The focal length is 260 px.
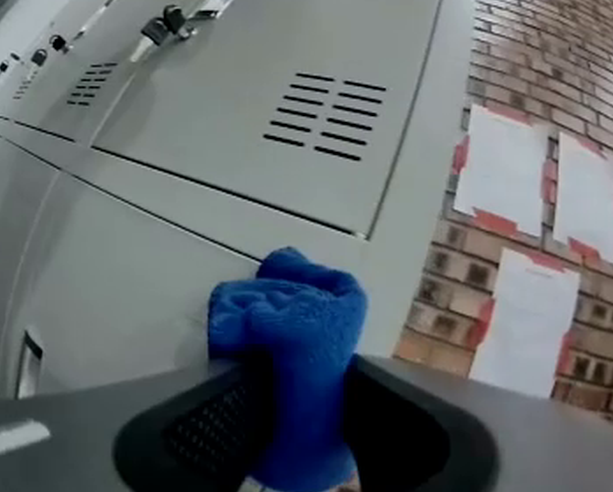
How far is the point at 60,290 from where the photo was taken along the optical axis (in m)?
0.17

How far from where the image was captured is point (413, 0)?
0.16 meters

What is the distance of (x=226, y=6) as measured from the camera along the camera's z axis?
0.20 m

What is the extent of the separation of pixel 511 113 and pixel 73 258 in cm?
85.5

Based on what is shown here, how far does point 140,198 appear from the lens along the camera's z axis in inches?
6.55

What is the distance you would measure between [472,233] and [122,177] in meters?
0.59

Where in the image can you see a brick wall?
[583, 44]

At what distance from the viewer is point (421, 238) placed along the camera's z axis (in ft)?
0.41

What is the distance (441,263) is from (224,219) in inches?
19.17

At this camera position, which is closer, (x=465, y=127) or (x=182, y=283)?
(x=182, y=283)

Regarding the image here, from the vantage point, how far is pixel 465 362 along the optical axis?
0.46m

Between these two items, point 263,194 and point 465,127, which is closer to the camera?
point 263,194

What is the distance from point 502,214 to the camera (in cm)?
49.5

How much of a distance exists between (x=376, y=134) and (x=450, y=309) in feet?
1.53

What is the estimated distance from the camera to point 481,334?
466mm

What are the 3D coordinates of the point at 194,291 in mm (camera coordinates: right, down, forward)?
(-63, 27, 144)

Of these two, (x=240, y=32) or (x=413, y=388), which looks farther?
(x=240, y=32)

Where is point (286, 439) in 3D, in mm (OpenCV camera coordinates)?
(-8, 77, 94)
